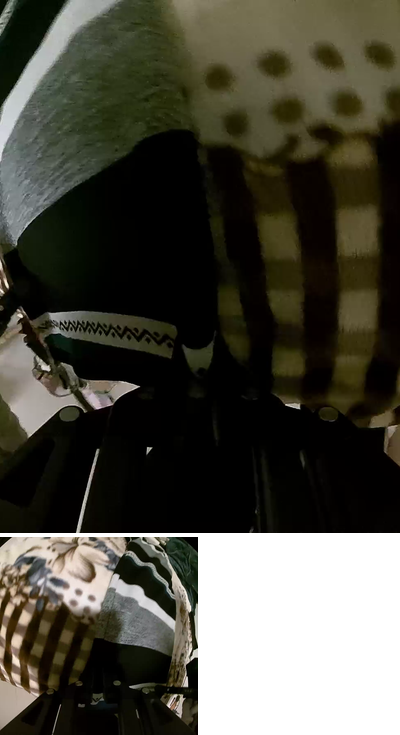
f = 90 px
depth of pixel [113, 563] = 13.4cm
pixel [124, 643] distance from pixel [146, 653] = 5.8cm
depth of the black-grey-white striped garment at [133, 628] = 15.5cm
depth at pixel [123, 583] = 14.7cm
